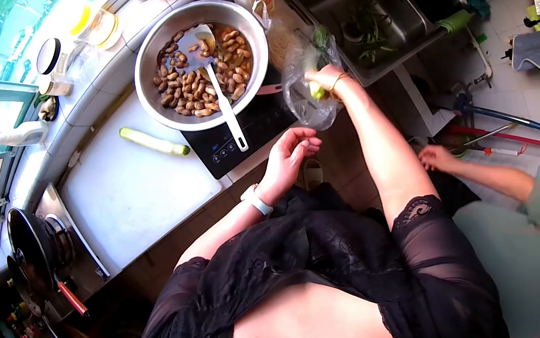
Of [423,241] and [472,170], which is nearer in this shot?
[423,241]

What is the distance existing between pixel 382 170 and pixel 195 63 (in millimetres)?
496

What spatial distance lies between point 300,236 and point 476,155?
1481 millimetres

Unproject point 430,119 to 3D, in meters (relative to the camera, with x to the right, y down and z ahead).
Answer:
(0.923, -0.289, 1.103)

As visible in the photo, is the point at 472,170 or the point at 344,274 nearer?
the point at 344,274

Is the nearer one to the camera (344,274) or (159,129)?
(344,274)

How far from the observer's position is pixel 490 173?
0.466m

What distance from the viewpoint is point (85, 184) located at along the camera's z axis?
661 millimetres

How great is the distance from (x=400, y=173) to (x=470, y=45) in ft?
3.694

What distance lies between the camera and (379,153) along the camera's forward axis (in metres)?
0.359

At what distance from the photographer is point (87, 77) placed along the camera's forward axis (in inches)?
18.94

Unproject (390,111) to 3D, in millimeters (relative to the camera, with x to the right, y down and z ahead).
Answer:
(894, -427, 1548)

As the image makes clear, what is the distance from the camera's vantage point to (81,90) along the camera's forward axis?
0.492 metres

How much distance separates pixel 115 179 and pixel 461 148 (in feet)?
6.102

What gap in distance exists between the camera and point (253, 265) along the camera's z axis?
0.880 ft

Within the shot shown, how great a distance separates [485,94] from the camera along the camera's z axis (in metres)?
0.859

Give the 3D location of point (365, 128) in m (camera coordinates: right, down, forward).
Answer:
(0.165, -0.070, 0.381)

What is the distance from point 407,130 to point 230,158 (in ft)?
4.663

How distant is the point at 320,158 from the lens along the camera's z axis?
1.372 meters

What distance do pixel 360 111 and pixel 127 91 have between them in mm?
657

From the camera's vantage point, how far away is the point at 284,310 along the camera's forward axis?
0.227 meters
